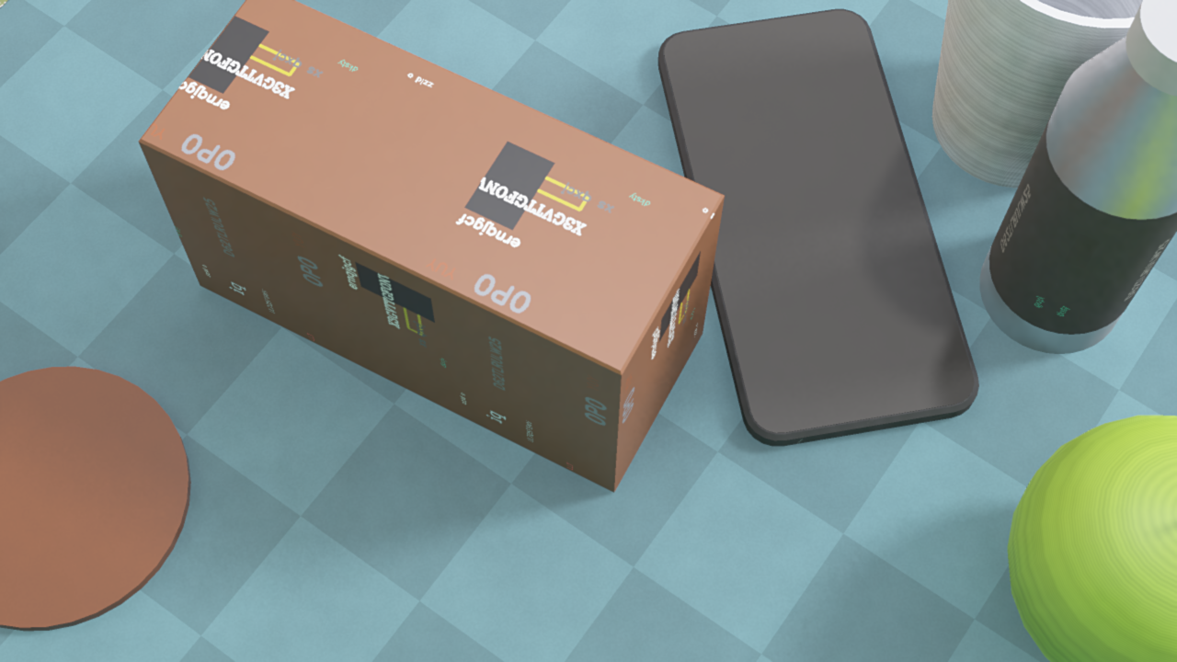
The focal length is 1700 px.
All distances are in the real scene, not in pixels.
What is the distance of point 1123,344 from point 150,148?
316 mm

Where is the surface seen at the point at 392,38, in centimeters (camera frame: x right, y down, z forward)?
(-7.1, -10.6, 61.3)

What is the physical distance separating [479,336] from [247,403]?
4.18 inches

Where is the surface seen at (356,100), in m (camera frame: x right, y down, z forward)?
(-0.067, -0.067, 0.493)

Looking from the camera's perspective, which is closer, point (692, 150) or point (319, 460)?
point (319, 460)

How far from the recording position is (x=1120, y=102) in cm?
45.5

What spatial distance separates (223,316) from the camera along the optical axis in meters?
0.56

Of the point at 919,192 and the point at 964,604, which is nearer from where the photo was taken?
the point at 964,604

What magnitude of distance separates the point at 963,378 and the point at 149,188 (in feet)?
0.92

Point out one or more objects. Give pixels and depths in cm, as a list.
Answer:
- phone (816, 230): 57.1 cm

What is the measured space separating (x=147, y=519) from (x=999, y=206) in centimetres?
30.2

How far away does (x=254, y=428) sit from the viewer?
1.794ft

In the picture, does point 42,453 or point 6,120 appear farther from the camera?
point 6,120

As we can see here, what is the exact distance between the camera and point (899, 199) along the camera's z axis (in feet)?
1.89

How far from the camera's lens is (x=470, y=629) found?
1.701 feet

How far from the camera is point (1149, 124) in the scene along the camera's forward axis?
0.45m

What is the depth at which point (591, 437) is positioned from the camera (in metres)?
0.51

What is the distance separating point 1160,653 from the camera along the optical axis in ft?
1.49
